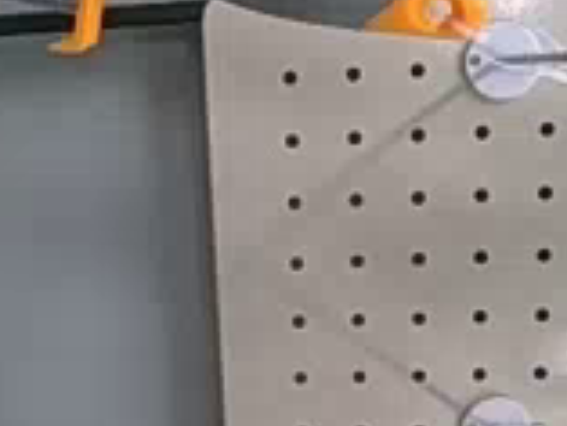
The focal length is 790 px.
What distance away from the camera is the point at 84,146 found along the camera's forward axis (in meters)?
0.407

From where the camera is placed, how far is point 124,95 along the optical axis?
403 mm

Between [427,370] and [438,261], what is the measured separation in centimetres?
5.4

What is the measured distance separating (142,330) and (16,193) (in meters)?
0.100

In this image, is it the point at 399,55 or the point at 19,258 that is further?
the point at 19,258

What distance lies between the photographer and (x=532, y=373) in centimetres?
38.3

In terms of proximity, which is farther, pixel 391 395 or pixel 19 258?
pixel 19 258

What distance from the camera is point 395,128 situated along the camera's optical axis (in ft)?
1.220

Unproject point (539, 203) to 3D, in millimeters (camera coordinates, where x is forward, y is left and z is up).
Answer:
(374, -118, 3)

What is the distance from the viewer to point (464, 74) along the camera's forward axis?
36.8 cm

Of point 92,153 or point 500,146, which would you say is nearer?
point 500,146

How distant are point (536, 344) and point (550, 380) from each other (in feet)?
0.065

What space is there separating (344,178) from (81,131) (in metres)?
0.139

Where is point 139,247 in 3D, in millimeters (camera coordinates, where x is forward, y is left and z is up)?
(412, 77, -19)

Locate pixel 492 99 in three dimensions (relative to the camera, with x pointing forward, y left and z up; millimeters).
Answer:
(367, -93, 50)

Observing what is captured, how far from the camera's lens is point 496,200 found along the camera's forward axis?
0.374 meters

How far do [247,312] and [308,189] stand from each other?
6.7 centimetres

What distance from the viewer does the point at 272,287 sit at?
1.254 feet

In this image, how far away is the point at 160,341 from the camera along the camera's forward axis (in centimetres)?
41.7

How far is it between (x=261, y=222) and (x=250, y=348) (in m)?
0.064

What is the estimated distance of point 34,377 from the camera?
422mm
